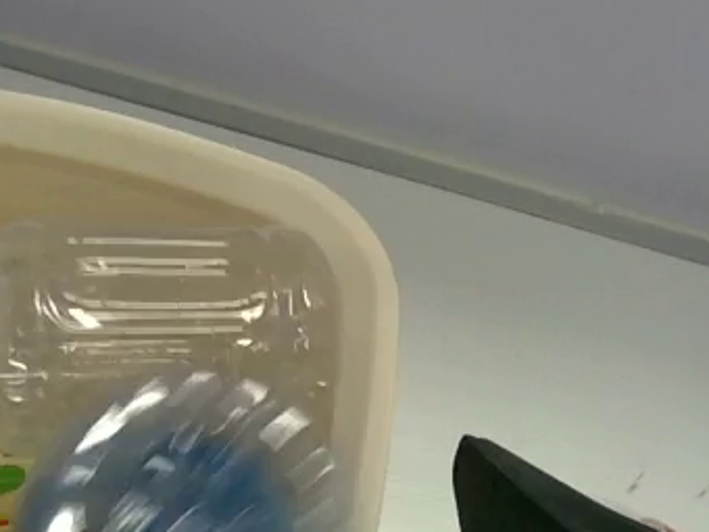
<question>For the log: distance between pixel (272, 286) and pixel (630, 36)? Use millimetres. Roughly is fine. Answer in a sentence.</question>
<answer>I'd say 361mm.</answer>
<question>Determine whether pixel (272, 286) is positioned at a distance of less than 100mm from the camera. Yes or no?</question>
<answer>no</answer>
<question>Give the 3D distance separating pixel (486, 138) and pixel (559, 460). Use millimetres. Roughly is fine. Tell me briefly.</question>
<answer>Around 239mm.</answer>
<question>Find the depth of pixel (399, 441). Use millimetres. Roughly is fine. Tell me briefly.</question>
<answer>Looks like 508mm.</answer>
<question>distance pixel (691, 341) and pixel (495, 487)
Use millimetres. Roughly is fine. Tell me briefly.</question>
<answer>Approximately 517mm.</answer>
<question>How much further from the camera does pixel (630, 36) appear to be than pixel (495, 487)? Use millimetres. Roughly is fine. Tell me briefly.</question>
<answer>Looks like 417mm.</answer>
